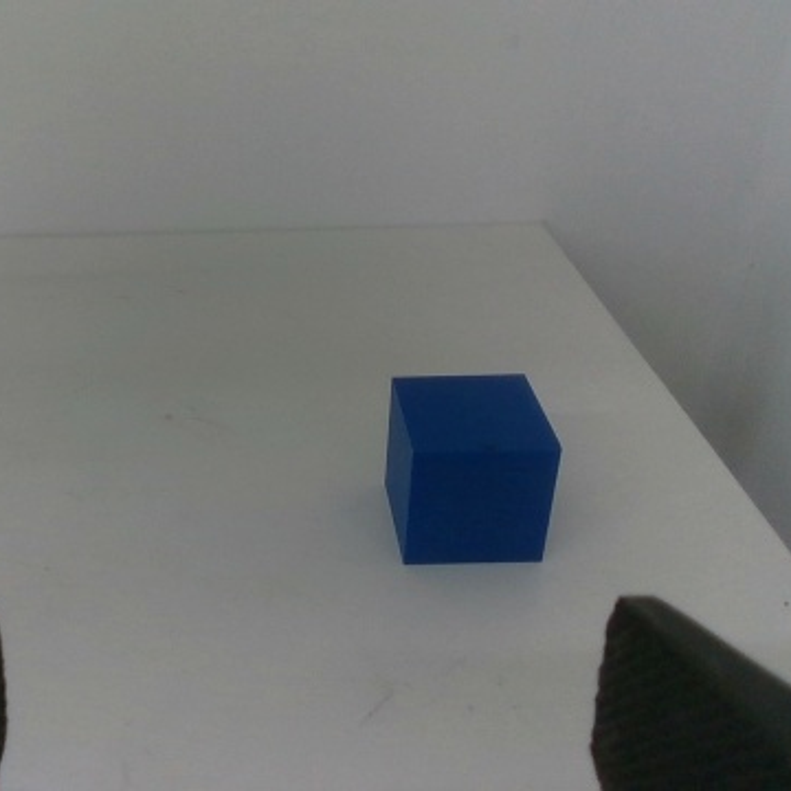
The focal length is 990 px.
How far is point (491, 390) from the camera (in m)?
0.372
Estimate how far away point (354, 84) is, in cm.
59.7
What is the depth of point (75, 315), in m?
0.542
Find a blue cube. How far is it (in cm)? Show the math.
Position in the image: (471, 469)
Opposite edges: (474, 376), (474, 561)
Apparent span = 561 − 376 = 185 px
True span ≈ 6.9 cm
Depth = focal length × true span ÷ apparent span = 990 × 6.9 ÷ 185 = 36.9 cm
